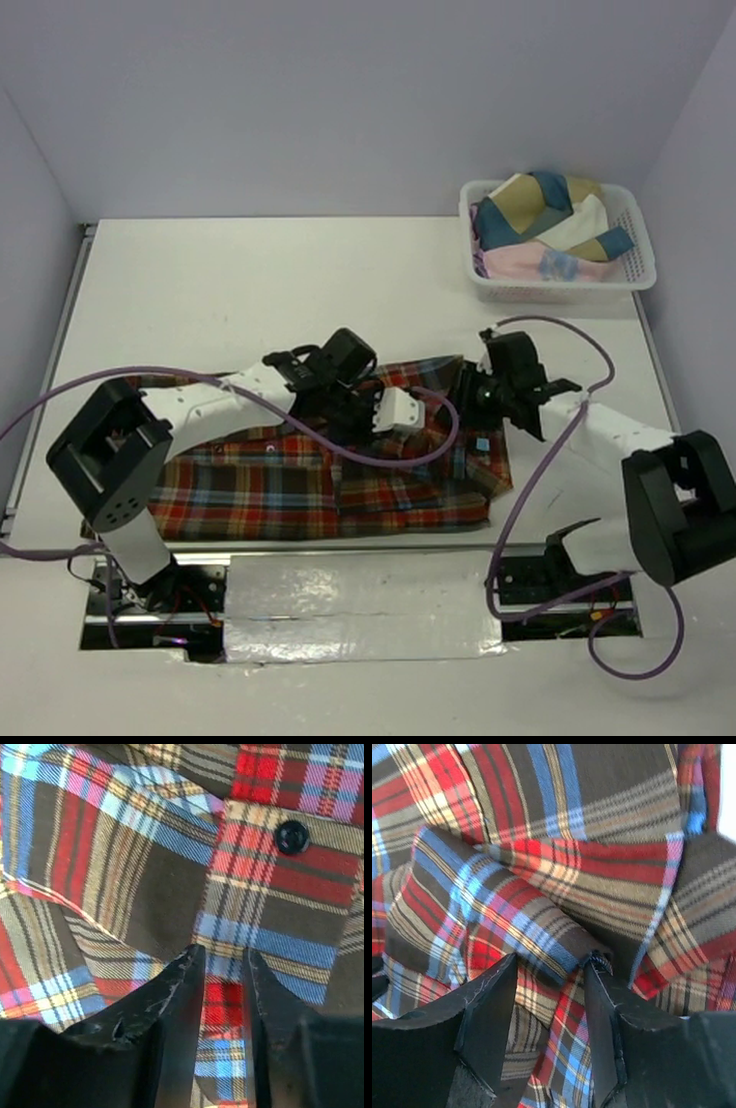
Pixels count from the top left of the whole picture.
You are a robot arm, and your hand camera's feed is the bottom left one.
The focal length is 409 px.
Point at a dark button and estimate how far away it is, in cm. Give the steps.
Position in the image: (292, 836)
Edge pixels: (292, 818), (292, 855)
Size in pixels = 855 − 818 = 37 px
Real size ≈ 1.3 cm
Distance = focal length × real size ÷ size in pixels = 409 × 1.3 ÷ 37 = 14.4 cm
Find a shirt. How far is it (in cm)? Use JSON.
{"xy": [92, 867], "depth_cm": 15.5}
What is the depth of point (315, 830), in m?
0.147
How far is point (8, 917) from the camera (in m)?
0.189
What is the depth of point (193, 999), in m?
0.137
